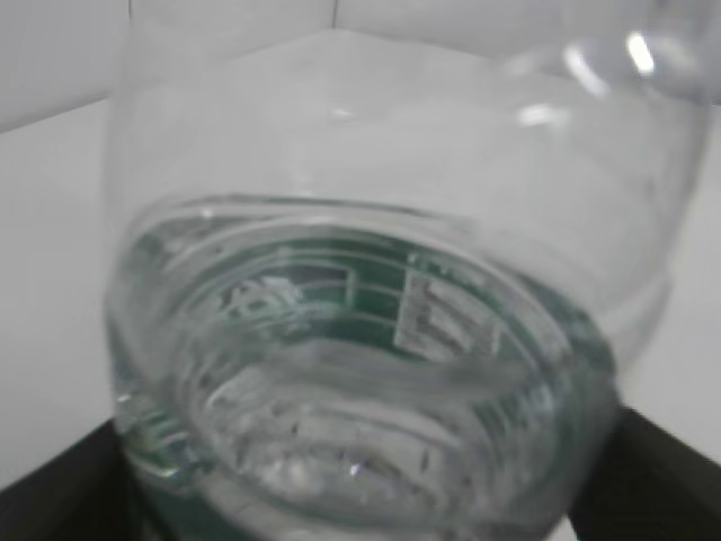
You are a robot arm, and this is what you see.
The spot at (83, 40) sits 35.7 centimeters from the camera.
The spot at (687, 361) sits 22.1 centimeters from the camera.
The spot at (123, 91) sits 39.6 centimeters from the camera.
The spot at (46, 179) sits 27.3 centimeters from the camera.
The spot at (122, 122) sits 35.6 centimeters from the camera.
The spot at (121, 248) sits 23.7 centimeters from the camera.
